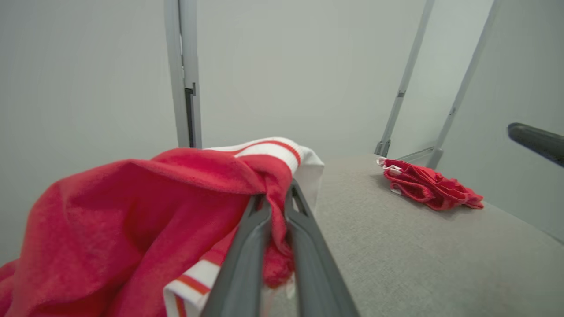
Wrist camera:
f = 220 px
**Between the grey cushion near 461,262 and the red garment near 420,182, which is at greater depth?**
the red garment

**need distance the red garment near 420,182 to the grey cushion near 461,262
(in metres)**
0.148 m

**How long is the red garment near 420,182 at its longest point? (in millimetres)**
204 mm

